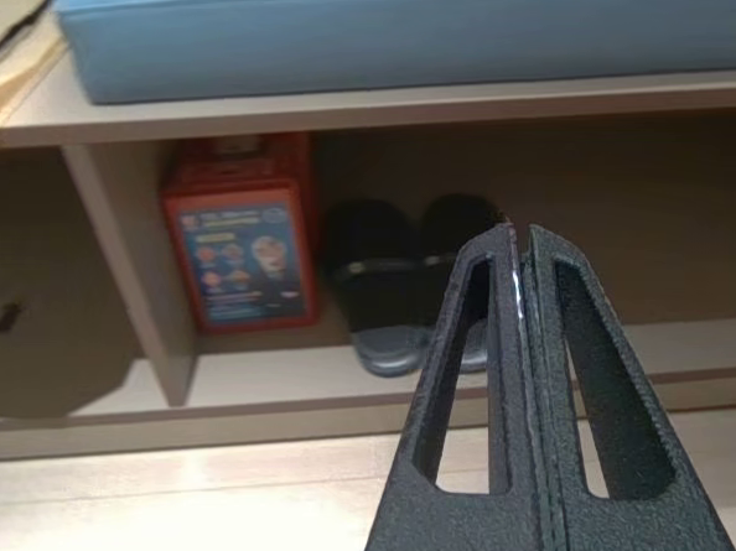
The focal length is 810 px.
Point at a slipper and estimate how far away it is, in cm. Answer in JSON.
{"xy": [372, 263], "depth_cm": 95.1}
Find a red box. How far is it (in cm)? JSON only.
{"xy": [239, 195], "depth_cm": 80.8}
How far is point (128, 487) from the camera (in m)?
0.870
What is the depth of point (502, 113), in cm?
63.7
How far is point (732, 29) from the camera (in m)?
0.633
